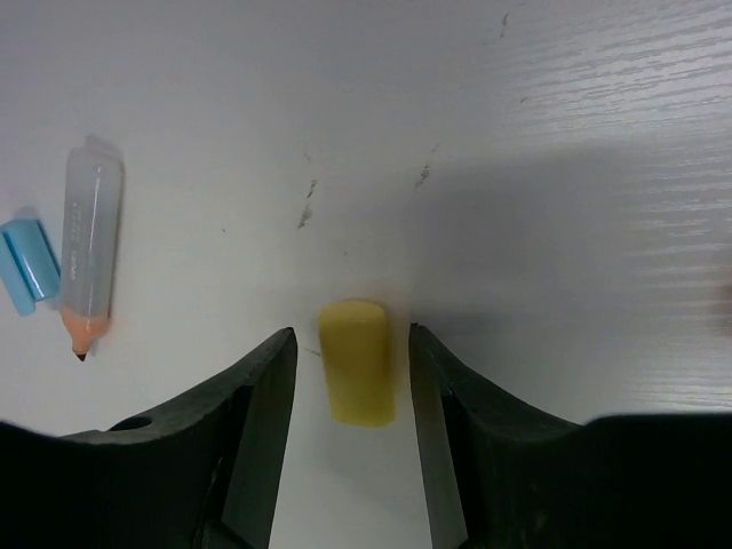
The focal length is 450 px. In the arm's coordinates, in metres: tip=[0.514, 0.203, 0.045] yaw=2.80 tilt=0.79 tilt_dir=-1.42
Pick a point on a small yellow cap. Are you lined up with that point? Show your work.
Small yellow cap: at (357, 363)
Going straight down, the gripper lands at: (352, 336)
Gap right in the picture ≈ 0.003 m
Gap up in the picture ≈ -0.008 m
Picture right, in the arm's axes = (cos(yaw), sin(yaw)) = (cos(2.80), sin(2.80)) = (-0.942, 0.335)
Picture up, in the arm's axes = (-sin(yaw), cos(yaw)) = (-0.335, -0.942)
Move = gap right × picture right + gap up × picture up = 0.003 × (-0.942, 0.335) + (-0.008) × (-0.335, -0.942) = (0.000, 0.009) m
New position = tip + move = (0.514, 0.203) + (0.000, 0.009) = (0.514, 0.212) m
Length of the move = √(0.000² + 0.009²) = 0.009 m
Lined up (within 0.02 m)? 0.009 < 0.02, so yes
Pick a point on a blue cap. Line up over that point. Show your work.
Blue cap: at (29, 262)
Going straight down, the gripper lands at: (352, 336)
Gap right in the picture ≈ -0.171 m
Gap up in the picture ≈ 0.016 m
Picture right, in the arm's axes = (cos(yaw), sin(yaw)) = (cos(2.80), sin(2.80)) = (-0.942, 0.335)
Picture up, in the arm's axes = (-sin(yaw), cos(yaw)) = (-0.335, -0.942)
Move = gap right × picture right + gap up × picture up = -0.171 × (-0.942, 0.335) + 0.016 × (-0.335, -0.942) = (0.156, -0.072) m
New position = tip + move = (0.514, 0.203) + (0.156, -0.072) = (0.670, 0.131) m
Length of the move = √(0.156² + (-0.072)²) = 0.172 m
Lined up to begin with (within 0.02 m)? 0.172 ≥ 0.02, so no
